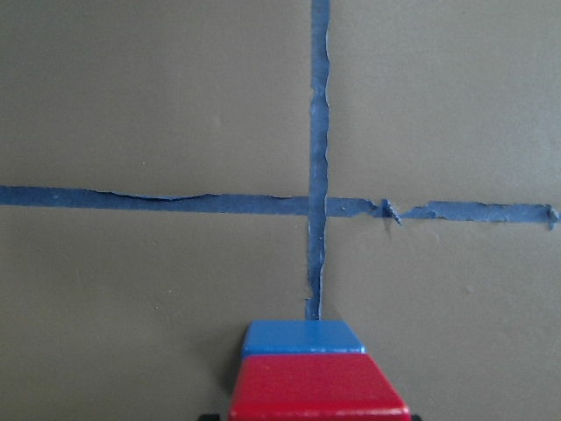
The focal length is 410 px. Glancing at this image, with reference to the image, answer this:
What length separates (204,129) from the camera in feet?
0.69

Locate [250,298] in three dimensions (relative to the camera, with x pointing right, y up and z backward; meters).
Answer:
(-0.016, -0.044, -0.209)

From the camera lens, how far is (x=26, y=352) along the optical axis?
0.671 feet

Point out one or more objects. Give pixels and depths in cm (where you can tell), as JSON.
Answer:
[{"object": "red block", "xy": [315, 387], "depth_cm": 12.8}, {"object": "blue block", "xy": [302, 337]}]

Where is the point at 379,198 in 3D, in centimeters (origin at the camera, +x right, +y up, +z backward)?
(5.1, 0.7, -21.3)

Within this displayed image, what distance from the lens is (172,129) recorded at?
0.21 m

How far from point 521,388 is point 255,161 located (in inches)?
7.20

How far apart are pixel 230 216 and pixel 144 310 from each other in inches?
2.54

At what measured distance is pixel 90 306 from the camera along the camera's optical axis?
20.6 cm

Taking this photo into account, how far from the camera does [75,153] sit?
0.687 feet

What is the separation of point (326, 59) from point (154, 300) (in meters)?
0.15

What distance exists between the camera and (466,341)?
21.2 cm

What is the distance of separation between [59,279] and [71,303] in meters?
0.01

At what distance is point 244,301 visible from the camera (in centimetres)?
20.9

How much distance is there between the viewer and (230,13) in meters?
0.21
